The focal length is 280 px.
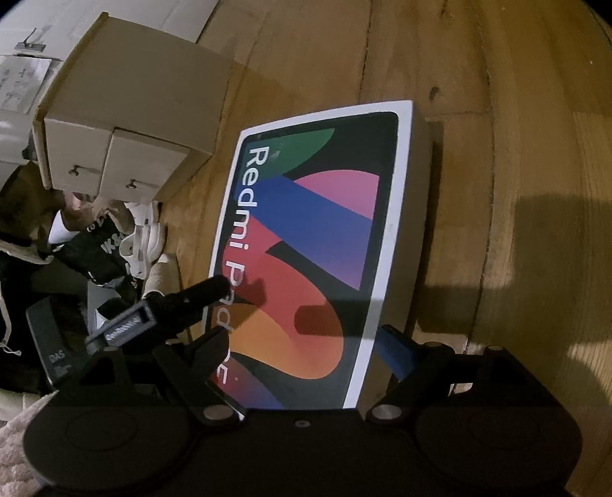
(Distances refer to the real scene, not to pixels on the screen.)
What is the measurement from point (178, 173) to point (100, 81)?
273 millimetres

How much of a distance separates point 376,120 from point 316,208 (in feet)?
0.238

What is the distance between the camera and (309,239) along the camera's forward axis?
19.4 cm

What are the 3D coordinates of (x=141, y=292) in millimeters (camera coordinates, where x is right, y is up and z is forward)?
(-520, -82, 838)

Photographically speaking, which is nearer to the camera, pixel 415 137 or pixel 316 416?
pixel 316 416

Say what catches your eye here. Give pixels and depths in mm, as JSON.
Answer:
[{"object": "cardboard drawer box", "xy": [126, 114], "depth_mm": 381}]

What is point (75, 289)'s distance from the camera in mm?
850

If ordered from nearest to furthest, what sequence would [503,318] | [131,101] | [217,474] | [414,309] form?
1. [217,474]
2. [503,318]
3. [414,309]
4. [131,101]

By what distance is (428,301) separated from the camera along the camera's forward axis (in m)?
0.176

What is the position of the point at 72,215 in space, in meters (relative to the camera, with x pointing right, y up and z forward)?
(-0.676, 0.155, 0.642)

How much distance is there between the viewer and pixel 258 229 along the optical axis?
23.8 cm

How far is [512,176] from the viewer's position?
136mm

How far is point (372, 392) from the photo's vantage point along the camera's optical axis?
6.19 inches

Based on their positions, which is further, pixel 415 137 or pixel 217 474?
pixel 415 137

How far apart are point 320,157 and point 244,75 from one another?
1.403 ft

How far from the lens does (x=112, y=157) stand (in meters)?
0.429

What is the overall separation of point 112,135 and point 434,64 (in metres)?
0.480

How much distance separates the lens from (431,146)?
0.558 ft
